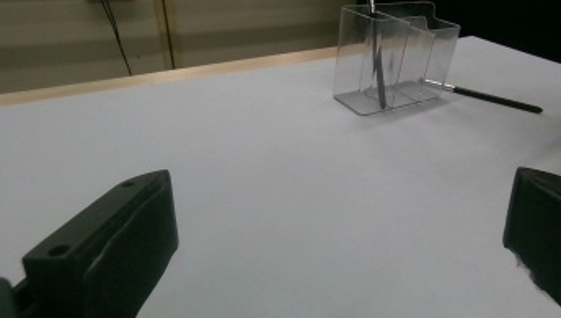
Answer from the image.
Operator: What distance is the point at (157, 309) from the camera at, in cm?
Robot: Maybe 19.0 cm.
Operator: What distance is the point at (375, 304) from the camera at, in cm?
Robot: Maybe 19.1 cm.
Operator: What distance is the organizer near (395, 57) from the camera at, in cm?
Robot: Maybe 34.9 cm.
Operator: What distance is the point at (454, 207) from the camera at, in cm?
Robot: Maybe 25.6 cm.
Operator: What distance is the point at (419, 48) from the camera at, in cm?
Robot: Maybe 35.6 cm.
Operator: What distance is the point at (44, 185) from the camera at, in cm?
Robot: Maybe 27.4 cm.
